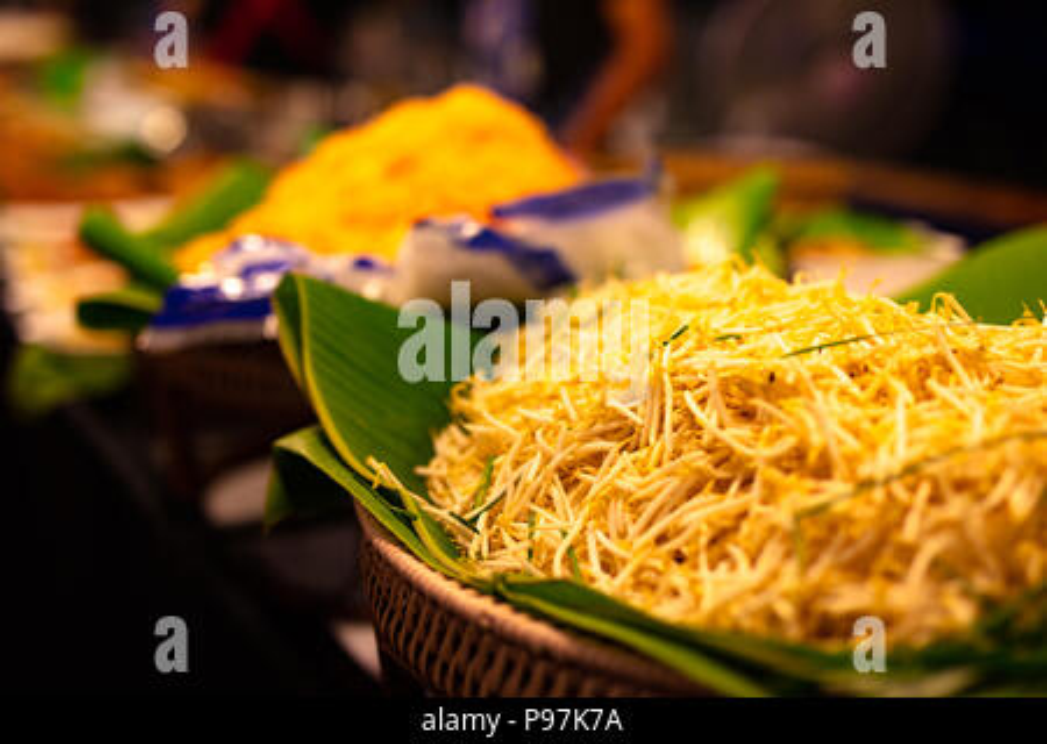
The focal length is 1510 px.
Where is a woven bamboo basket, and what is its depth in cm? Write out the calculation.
Pixel: (487, 638)
Edges: (366, 591), (701, 694)
Size in the image = √((701 - 366)² + (694 - 591)²) = 350 px
Real size ≈ 17.0 cm
Distance = focal length × real size / size in the image = 1510 × 17.0 / 350 = 73.3 cm
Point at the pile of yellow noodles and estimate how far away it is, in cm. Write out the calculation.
Pixel: (401, 175)
Edges: (177, 254), (545, 133)
Size in the image = √((545 - 177)² + (254 - 133)²) = 387 px
Real size ≈ 34.6 cm
Distance = focal length × real size / size in the image = 1510 × 34.6 / 387 = 135.0 cm
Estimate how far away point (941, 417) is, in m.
0.77
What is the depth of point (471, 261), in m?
1.14
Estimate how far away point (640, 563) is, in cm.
77.1
